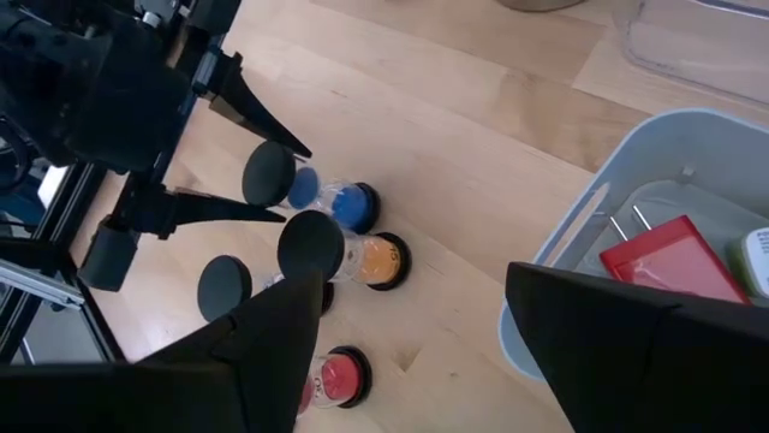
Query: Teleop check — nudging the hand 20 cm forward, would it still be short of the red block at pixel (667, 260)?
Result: no
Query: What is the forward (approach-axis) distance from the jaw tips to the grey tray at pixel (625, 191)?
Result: 11.9 cm
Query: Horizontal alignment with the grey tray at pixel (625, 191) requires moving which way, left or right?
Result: right
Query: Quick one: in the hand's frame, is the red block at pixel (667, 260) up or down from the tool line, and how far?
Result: down: 3.5 cm
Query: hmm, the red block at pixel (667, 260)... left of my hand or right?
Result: right
